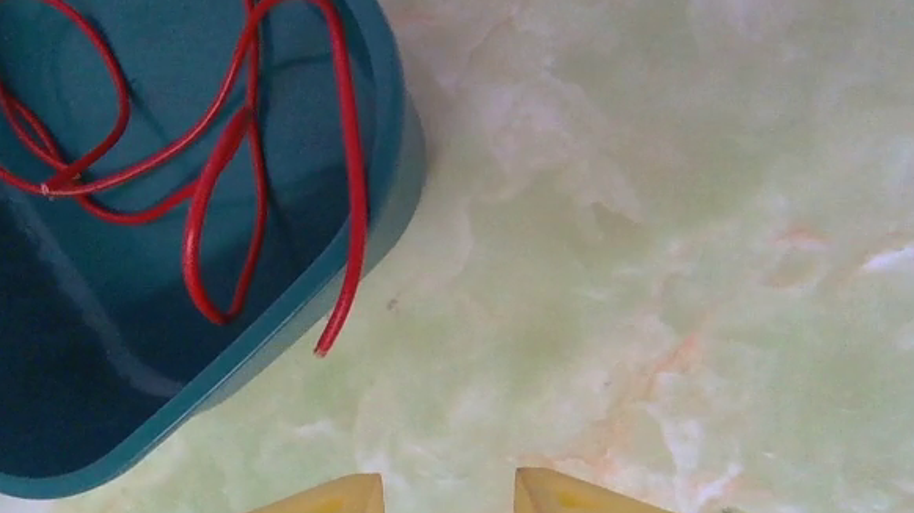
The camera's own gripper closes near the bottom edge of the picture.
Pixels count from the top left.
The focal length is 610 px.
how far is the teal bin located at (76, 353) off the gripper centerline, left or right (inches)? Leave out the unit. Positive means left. +5.0
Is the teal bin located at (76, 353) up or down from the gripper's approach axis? down
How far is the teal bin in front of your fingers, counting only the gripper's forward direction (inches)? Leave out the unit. 4.2
